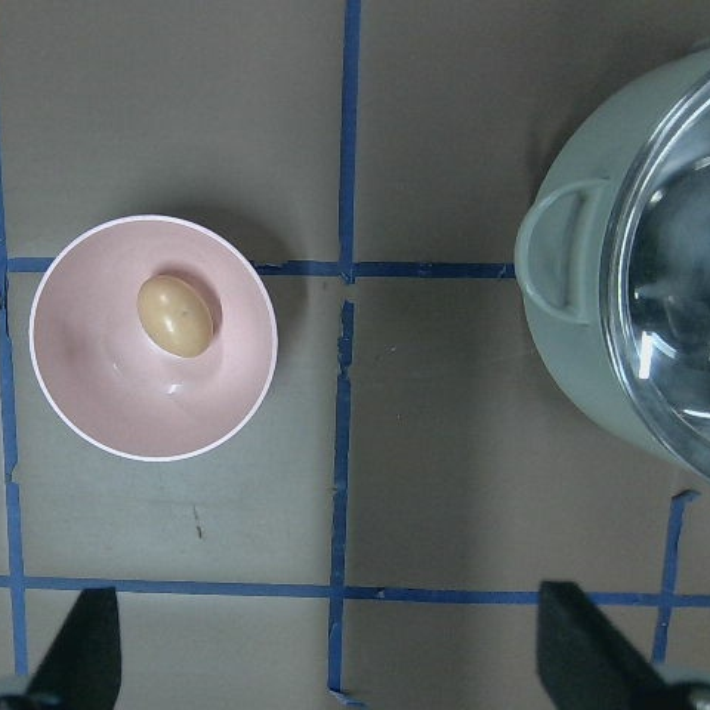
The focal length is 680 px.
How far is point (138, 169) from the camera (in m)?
0.46
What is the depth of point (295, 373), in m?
0.48
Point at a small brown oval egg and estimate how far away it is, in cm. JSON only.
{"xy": [172, 309], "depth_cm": 43.7}
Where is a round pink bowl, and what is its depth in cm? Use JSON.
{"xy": [142, 403], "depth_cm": 46.9}
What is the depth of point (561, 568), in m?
0.50
